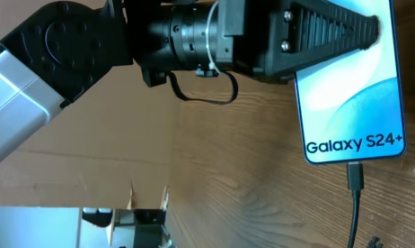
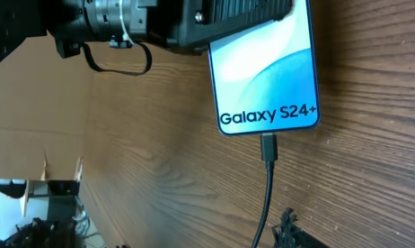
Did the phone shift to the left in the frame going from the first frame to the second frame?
yes
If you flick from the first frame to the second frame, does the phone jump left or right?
left
